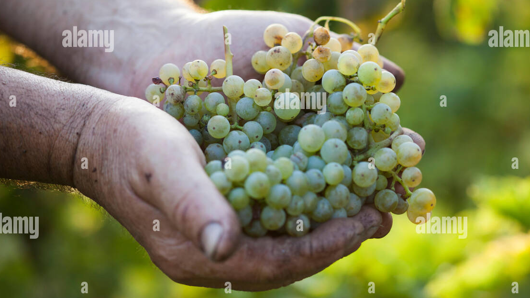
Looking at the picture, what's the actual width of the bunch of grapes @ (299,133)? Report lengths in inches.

4.6

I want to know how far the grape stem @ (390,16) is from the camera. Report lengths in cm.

42.2

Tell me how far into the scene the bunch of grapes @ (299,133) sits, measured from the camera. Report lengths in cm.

38.9

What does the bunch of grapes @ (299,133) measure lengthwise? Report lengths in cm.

16.6

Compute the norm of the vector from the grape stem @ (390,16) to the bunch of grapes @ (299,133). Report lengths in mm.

92

